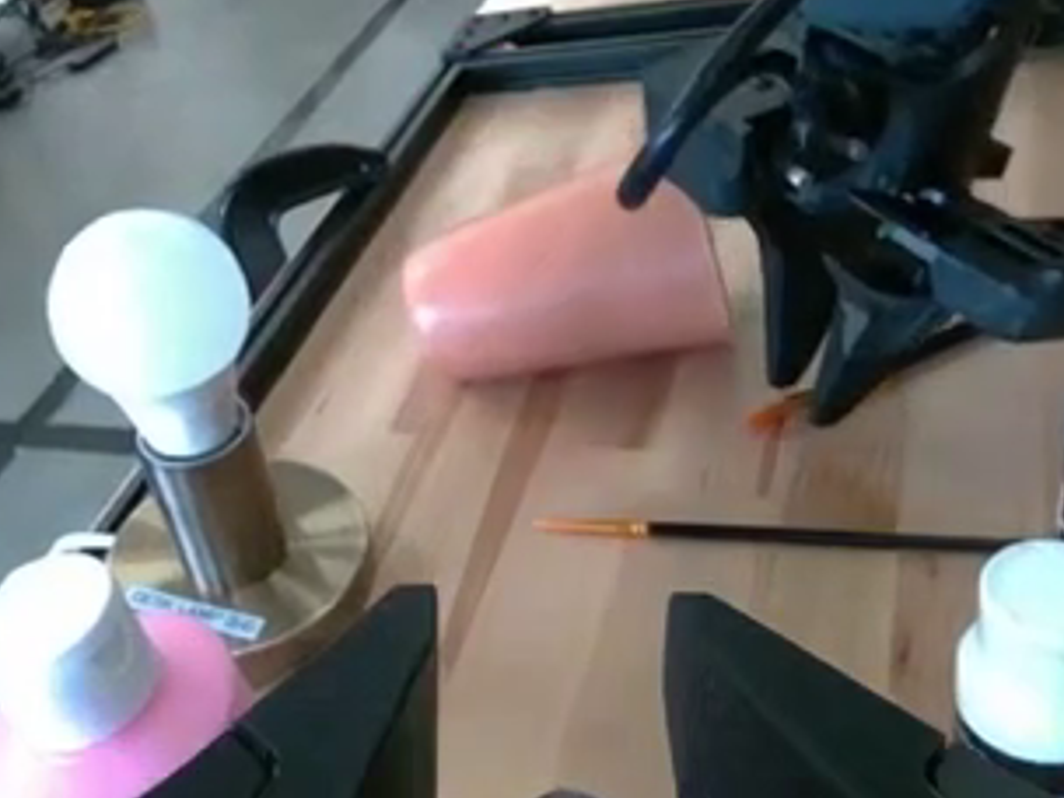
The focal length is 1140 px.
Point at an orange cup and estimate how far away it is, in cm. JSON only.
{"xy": [568, 281], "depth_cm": 44.9}
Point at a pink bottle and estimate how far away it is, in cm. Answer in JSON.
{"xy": [117, 687], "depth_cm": 19.6}
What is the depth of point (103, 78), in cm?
367.8
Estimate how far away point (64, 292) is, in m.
0.33
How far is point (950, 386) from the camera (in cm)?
42.2
